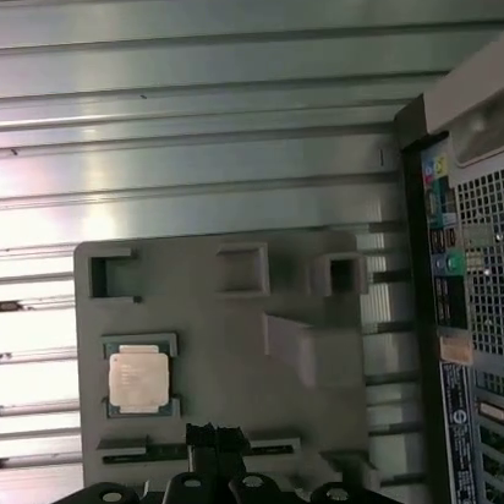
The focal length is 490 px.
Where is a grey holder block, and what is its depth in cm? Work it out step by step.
Position in the image: (326, 357)
Edges: (307, 385), (317, 329)
Size in the image = √((317 - 307)² + (385 - 329)²) = 57 px
True size ≈ 2.7 cm
Depth = focal length · true size / size in the image = 490 · 2.7 / 57 = 23.2 cm
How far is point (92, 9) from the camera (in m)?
0.38
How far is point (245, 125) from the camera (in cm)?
38.2
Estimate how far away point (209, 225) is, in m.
0.38
